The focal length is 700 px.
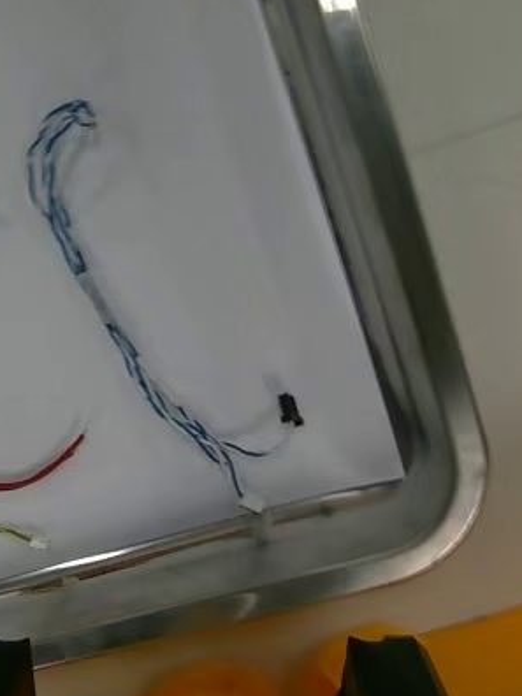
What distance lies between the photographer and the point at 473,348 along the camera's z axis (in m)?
0.24

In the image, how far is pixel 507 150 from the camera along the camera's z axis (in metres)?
0.23

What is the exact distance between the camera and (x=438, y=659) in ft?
0.79

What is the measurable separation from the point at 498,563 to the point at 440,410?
3.08 inches

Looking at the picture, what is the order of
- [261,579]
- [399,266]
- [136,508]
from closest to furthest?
[399,266], [261,579], [136,508]

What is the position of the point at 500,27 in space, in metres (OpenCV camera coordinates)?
(0.076, -0.102, 0.224)

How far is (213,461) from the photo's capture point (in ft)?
0.81

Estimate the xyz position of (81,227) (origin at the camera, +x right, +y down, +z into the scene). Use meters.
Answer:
(-0.062, -0.041, 0.233)

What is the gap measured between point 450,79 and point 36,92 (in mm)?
137

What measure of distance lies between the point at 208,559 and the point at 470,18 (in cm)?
19.8

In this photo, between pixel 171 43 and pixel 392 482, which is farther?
pixel 392 482

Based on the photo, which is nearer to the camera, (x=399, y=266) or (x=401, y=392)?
(x=399, y=266)

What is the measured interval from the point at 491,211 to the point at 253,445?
0.11 m

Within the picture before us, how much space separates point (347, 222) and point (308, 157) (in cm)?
2.5

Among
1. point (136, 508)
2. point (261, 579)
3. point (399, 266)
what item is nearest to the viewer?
point (399, 266)

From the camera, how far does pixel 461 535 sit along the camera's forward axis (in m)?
0.22

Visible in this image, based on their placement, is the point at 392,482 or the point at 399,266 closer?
the point at 399,266

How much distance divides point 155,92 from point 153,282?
0.208 ft

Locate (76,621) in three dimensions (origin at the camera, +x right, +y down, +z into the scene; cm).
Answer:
(-6.3, 9.3, 23.4)

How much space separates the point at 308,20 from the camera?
0.675 feet

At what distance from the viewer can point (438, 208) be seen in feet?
0.77

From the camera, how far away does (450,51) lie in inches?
8.87

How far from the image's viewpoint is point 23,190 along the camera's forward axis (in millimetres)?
231
